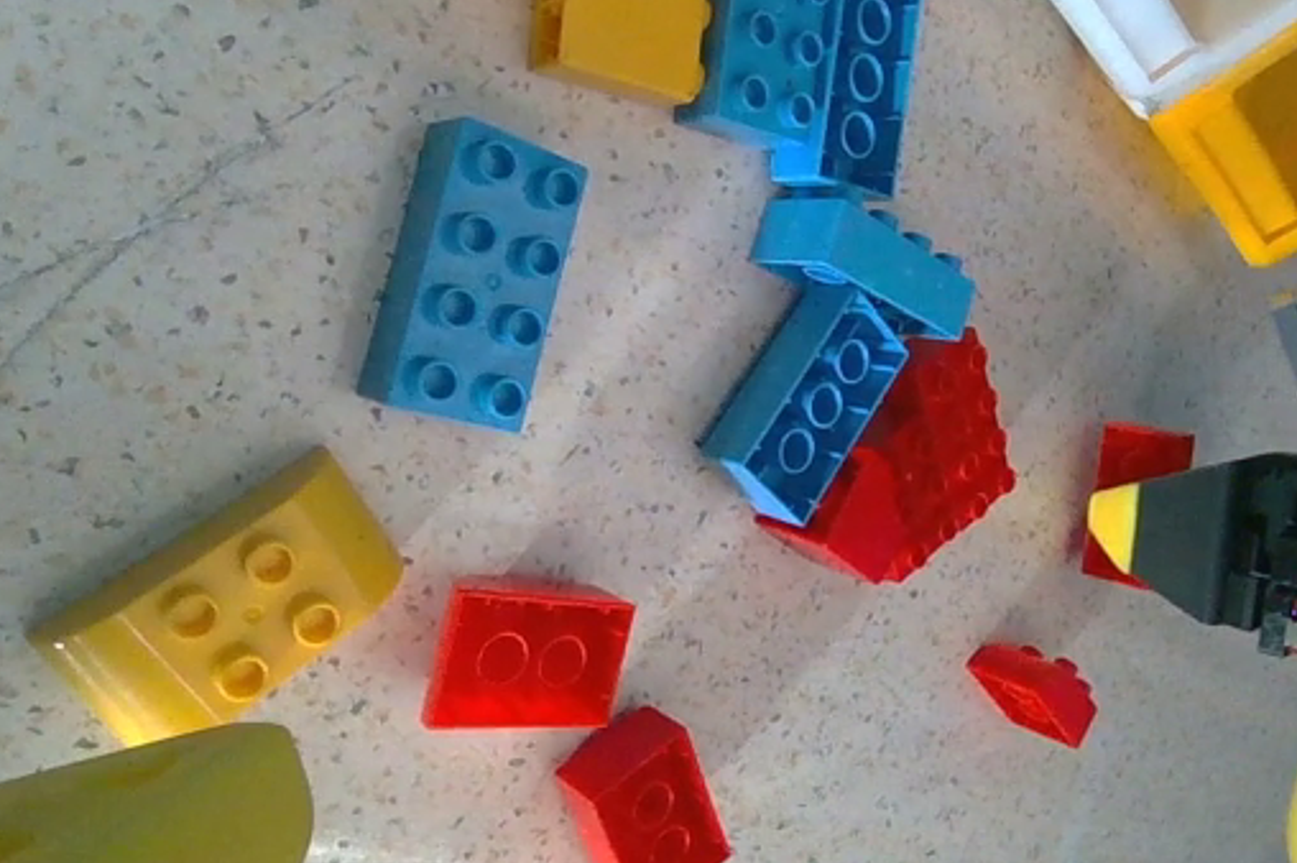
Left/right direction to push the small yellow plastic brick near column 228, row 611 to the blue brick near column 483, row 243: right.
The way the blue brick near column 483, row 243 must go, vertically in the frame, to land at the small yellow plastic brick near column 228, row 611 is down.
